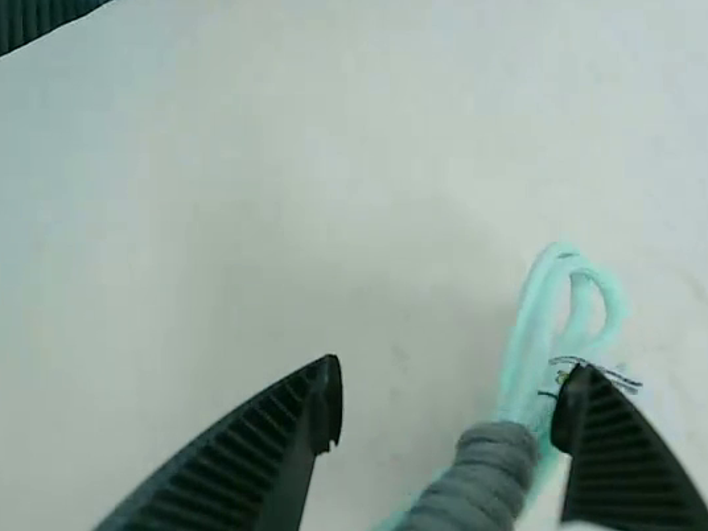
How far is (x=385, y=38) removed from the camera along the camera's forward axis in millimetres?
346

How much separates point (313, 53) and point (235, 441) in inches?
12.02

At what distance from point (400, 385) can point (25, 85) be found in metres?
0.367

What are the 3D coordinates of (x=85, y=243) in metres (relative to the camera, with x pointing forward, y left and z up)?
(0.430, 0.188, 0.015)

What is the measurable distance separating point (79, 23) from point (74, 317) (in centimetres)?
21.2

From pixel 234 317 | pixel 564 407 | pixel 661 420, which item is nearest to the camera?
pixel 564 407

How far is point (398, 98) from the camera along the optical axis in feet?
1.116

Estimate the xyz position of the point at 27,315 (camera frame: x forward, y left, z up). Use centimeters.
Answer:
(44.9, 23.8, -3.7)

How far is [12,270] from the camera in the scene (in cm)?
45.8

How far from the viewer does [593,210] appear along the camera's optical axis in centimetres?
29.1

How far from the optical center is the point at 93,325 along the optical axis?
421mm

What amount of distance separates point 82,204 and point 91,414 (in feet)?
0.481

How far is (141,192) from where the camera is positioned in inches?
16.22

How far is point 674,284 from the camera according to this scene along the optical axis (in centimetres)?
27.4

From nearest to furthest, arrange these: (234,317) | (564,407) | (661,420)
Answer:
1. (564,407)
2. (661,420)
3. (234,317)

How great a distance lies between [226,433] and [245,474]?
0.012 m

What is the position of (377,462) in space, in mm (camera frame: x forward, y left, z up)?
(326, -13, -109)

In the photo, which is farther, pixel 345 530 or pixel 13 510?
pixel 13 510

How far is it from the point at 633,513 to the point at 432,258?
0.797 ft

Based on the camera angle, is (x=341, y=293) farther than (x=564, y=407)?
Yes

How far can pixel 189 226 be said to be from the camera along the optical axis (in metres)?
0.393

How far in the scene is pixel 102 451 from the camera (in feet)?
1.344
